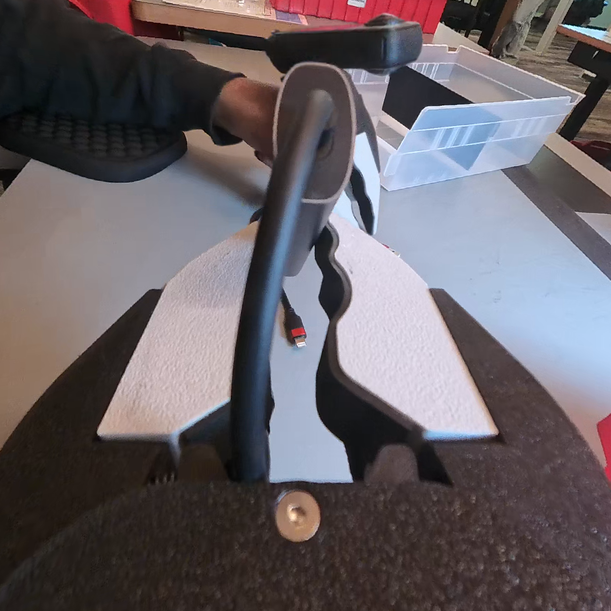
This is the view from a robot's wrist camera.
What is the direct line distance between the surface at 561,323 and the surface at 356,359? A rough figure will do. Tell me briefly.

~32 cm

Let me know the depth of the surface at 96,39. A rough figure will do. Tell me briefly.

The surface at 96,39 sits about 33 cm away.

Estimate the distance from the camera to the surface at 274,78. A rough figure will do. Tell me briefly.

Around 60 cm.

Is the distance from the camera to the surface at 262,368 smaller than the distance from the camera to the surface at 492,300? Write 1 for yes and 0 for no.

1

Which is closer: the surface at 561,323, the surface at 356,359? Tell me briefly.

The nearer one is the surface at 356,359.

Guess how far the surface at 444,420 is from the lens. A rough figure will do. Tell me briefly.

I'd say 7 cm.

